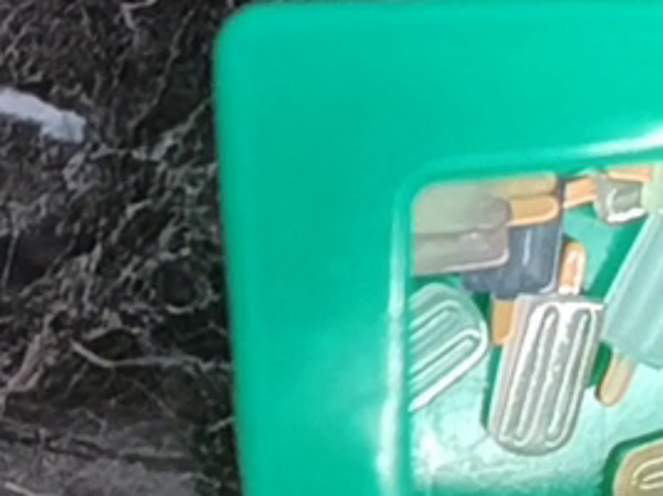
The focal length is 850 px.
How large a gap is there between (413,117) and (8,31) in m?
0.094

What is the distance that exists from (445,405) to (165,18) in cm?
7.4

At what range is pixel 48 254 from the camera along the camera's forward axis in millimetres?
127

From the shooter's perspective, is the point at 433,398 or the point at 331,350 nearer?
the point at 331,350

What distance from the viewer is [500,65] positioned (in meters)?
0.047

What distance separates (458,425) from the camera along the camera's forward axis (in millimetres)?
135

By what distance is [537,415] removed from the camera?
0.137 m

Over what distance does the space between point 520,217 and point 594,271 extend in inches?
0.70

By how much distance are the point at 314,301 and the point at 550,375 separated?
9.6cm

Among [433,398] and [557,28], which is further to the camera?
[433,398]

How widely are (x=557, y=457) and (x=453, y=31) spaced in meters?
0.111

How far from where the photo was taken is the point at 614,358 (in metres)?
0.137

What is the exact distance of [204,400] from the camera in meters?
0.137

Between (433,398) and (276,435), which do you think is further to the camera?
(433,398)

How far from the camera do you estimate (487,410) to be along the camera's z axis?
0.135m

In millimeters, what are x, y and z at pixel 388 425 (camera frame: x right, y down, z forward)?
(3, 11, 50)

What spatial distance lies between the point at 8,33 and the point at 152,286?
4.5 centimetres

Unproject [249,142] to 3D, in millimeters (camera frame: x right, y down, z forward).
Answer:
(-4, -6, 46)

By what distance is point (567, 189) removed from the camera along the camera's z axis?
0.416 feet

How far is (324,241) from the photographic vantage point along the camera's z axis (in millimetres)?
47

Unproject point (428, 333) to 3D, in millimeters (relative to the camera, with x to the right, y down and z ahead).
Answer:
(15, 13, 128)
